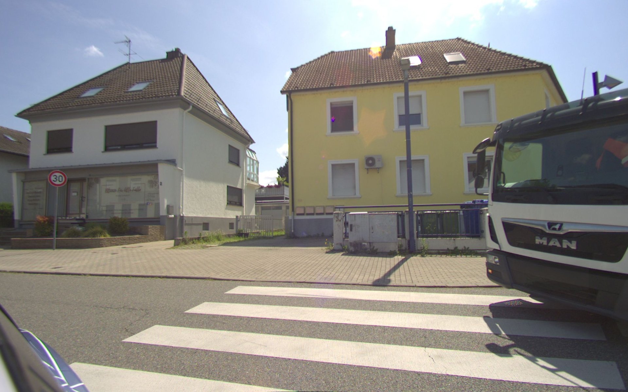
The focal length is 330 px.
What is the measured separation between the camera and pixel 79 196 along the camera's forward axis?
1871cm

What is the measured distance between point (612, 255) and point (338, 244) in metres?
9.21

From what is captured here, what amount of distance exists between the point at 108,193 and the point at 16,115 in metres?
8.34

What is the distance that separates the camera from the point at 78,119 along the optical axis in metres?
19.0

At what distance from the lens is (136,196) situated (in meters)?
17.2

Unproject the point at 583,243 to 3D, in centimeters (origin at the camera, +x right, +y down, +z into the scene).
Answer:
(306, 53, 364)

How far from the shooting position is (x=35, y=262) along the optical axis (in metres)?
9.32

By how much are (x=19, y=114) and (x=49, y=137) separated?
219cm

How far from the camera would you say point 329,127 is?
16007 mm

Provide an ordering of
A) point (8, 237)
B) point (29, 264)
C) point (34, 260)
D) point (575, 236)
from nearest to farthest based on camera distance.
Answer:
point (575, 236) < point (29, 264) < point (34, 260) < point (8, 237)

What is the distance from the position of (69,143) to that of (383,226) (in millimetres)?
19464

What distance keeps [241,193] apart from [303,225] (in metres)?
11.2

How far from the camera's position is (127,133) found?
60.7 feet

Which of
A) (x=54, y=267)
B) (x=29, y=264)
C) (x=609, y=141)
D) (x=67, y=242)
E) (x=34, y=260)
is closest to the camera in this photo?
(x=609, y=141)

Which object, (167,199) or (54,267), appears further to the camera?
(167,199)

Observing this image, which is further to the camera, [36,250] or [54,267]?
[36,250]

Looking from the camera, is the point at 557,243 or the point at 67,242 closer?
the point at 557,243

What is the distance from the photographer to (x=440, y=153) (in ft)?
49.0

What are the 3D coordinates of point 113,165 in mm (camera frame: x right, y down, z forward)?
(-10196, -1488, 16966)

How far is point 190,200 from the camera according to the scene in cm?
1857

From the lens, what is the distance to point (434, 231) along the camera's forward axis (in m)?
9.54

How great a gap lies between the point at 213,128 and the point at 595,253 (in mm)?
20485

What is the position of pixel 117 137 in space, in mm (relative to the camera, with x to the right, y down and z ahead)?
(-10906, -3202, 18576)
